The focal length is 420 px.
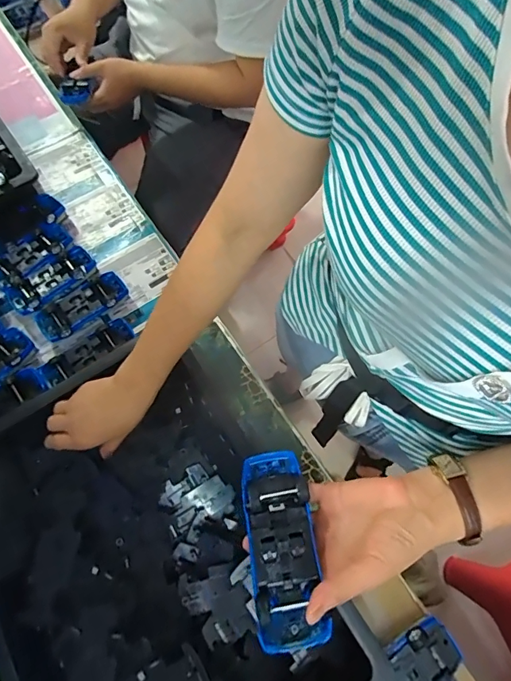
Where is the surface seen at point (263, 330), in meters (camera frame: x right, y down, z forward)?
(0.028, -0.041, 1.374)

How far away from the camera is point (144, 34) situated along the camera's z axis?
776 mm

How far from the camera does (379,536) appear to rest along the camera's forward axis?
0.323 m

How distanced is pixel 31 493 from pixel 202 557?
0.739 ft

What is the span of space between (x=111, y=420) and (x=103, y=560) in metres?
0.161

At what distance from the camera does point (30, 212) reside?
68.3cm

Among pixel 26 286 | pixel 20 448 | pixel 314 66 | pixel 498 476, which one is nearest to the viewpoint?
pixel 314 66

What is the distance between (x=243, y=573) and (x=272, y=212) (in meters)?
0.379

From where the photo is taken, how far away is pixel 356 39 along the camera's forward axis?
199 millimetres

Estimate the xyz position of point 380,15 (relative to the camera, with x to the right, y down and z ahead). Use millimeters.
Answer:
(62, -161, 187)

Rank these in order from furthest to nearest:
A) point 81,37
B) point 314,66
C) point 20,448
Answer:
point 81,37
point 20,448
point 314,66

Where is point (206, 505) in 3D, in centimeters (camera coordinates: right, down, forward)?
(-5.8, 19.8, 54.1)

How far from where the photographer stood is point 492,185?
0.583ft

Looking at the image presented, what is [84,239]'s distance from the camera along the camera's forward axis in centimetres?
69.4

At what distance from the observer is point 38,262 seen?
0.647 meters

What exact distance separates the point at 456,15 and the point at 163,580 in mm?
538

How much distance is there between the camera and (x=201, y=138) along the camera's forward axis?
0.856 meters

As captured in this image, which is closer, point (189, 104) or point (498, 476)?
point (498, 476)

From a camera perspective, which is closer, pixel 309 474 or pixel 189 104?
pixel 309 474

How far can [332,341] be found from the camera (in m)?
0.405

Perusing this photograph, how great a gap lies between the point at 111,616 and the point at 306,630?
0.765 feet

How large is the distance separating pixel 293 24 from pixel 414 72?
0.089 meters

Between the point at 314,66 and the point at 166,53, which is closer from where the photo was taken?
the point at 314,66
